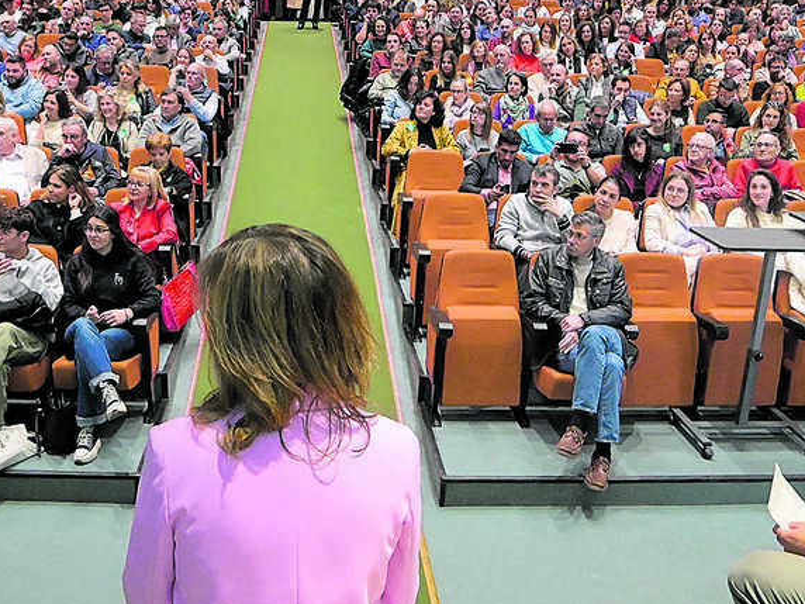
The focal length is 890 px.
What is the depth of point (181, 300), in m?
4.227
